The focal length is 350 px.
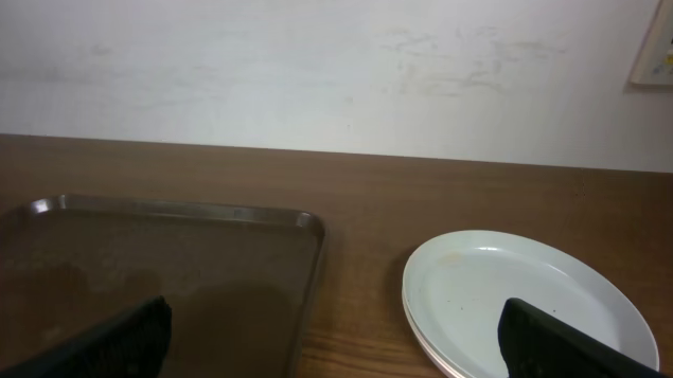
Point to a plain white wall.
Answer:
[314,63]

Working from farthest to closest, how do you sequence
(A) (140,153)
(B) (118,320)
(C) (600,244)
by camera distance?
(A) (140,153), (C) (600,244), (B) (118,320)

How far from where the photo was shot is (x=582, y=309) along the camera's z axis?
0.302m

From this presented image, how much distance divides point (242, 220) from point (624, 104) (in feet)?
1.926

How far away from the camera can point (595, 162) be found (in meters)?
0.567

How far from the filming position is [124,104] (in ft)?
2.154

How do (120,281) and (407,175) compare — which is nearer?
(120,281)

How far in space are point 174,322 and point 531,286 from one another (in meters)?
0.330

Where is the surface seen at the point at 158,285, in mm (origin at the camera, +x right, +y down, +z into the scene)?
(-177, 96, 339)

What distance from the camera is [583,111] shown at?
53.5 cm

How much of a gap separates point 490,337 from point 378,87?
41.1 centimetres

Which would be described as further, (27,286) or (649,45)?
(649,45)

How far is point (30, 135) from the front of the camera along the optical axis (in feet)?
2.381

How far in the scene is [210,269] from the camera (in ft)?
1.178

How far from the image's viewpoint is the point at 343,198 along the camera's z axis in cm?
48.9

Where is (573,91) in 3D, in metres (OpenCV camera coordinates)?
(0.362, -0.149, 0.523)

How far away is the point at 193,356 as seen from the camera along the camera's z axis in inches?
10.69

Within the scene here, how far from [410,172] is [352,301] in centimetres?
29.6
